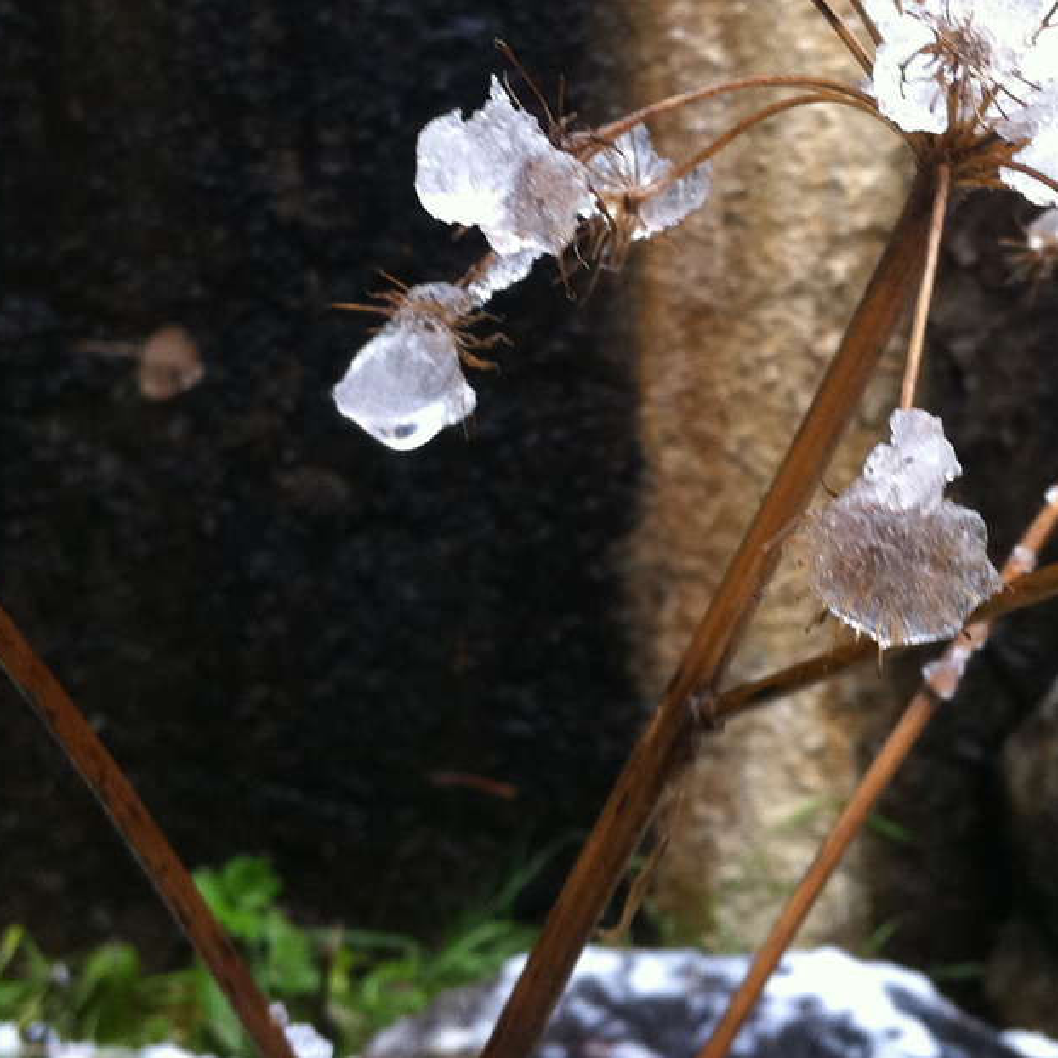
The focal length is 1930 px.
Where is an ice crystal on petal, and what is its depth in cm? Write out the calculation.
Pixel: (902, 543)
Edges: (893, 645), (912, 407)
Span in pixels = √((912 - 893)² + (645 - 407)²) = 239 px
Physical span ≈ 3.4 cm
Distance from the camera = focal length · physical span / span in pixels = 1930 · 3.4 / 239 = 27.5 cm
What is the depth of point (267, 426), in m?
0.933
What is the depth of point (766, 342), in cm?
94.3
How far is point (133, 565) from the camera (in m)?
0.938
